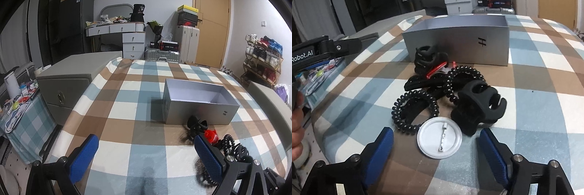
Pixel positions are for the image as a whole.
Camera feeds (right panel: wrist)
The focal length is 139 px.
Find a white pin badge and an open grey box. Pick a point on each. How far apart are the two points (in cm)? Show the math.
White pin badge: at (439, 138), depth ≈ 12.4 cm
Open grey box: at (456, 44), depth ≈ 20.8 cm
Gap in the image plane ≈ 12.2 cm
Depth gap = 20.8 - 12.4 = 8.4 cm
Straight-line distance = √(gap in the image plane² + depth gap²) = √(12.2² + 8.4²) = 14.8 cm
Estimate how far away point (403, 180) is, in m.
0.10
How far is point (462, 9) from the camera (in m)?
1.50
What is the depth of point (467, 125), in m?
0.12
